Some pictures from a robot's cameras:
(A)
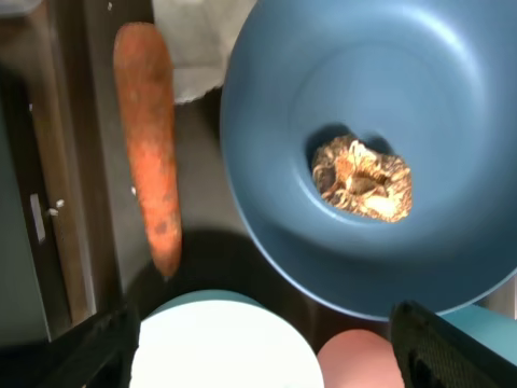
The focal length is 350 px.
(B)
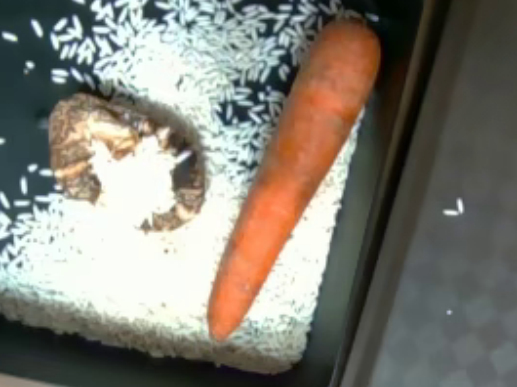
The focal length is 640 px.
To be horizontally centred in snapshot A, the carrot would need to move right.
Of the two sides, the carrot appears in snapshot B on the right.
